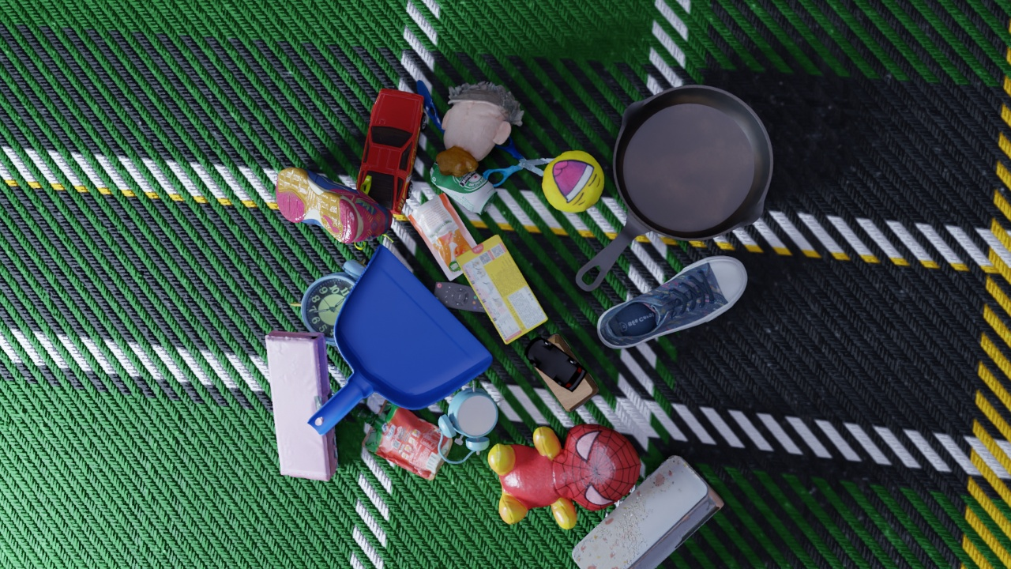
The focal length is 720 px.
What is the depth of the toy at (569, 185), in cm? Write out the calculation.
Opposite edges: (541, 181), (604, 181)
Actual span across the line of sight ~ 9.5 cm
Span in the image = 604 - 541 = 63 px
Distance from the camera = focal length * actual span / span in the image = 720 * 9.5 / 63 = 108.6 cm
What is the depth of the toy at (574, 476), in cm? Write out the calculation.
Opposite edges: (489, 466), (642, 466)
Actual span across the line of sight ~ 22.3 cm
Span in the image = 642 - 489 = 153 px
Distance from the camera = focal length * actual span / span in the image = 720 * 22.3 / 153 = 104.9 cm
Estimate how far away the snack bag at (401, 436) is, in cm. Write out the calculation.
Opposite edges: (364, 429), (444, 461)
Actual span across the line of sight ~ 13.2 cm
Span in the image = sqrt((444 - 364)**2 + (461 - 429)**2) = 86 px
Distance from the camera = focal length * actual span / span in the image = 720 * 13.2 / 86 = 110.5 cm
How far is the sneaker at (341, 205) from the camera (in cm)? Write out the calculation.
Opposite edges: (276, 184), (388, 229)
Actual span across the line of sight ~ 18.2 cm
Span in the image = sqrt((388 - 276)**2 + (229 - 184)**2) = 121 px
Distance from the camera = focal length * actual span / span in the image = 720 * 18.2 / 121 = 108.3 cm
